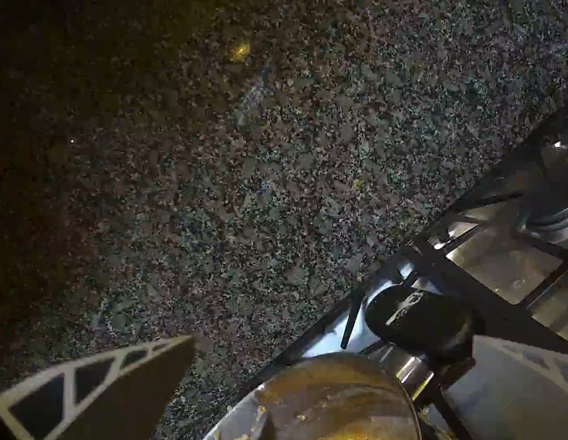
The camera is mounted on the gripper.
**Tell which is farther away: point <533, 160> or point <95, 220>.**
point <95, 220>

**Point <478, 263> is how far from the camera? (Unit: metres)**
0.399

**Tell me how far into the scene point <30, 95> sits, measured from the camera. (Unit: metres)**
0.524

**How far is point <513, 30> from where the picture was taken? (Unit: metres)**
0.546

